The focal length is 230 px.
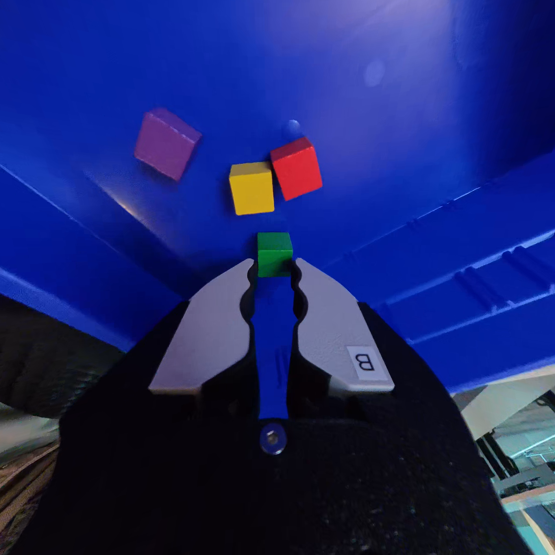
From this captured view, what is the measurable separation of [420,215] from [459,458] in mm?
148

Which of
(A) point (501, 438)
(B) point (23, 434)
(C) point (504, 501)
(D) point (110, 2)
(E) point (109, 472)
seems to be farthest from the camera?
(A) point (501, 438)

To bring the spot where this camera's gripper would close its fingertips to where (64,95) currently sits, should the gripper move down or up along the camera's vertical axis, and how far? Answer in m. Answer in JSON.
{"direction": "up", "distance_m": 0.070}

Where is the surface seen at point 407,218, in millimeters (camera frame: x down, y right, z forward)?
(-40, 89, 160)

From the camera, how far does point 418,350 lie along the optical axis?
0.117 m

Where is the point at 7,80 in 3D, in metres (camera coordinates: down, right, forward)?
(-0.081, -0.111, 0.096)

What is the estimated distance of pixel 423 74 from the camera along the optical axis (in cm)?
10.9

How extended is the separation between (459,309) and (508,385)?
435 millimetres

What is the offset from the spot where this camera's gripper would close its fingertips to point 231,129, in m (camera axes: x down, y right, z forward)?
(-0.065, -0.021, -0.029)

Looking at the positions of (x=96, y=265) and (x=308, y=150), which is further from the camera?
(x=96, y=265)

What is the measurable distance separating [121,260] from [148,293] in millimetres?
27

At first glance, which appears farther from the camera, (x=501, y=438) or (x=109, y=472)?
(x=501, y=438)

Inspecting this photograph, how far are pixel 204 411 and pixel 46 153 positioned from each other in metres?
0.145

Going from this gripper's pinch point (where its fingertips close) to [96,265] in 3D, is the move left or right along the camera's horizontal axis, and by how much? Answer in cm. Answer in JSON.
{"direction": "left", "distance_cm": 10.5}

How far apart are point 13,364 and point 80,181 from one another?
0.591 feet

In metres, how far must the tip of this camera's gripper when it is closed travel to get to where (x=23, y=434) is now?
0.356

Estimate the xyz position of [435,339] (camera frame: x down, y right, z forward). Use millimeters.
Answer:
(31, 78, 115)

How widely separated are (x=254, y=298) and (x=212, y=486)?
154 millimetres

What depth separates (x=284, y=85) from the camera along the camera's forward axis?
106 mm

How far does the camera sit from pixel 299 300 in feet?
0.329

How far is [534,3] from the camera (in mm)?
97

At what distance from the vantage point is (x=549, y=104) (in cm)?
12.3

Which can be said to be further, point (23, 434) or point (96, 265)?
point (23, 434)

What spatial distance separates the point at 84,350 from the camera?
19.6 centimetres

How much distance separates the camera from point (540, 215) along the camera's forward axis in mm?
121

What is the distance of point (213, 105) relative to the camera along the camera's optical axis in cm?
10.9

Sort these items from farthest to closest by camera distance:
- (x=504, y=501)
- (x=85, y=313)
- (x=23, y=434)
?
1. (x=504, y=501)
2. (x=23, y=434)
3. (x=85, y=313)
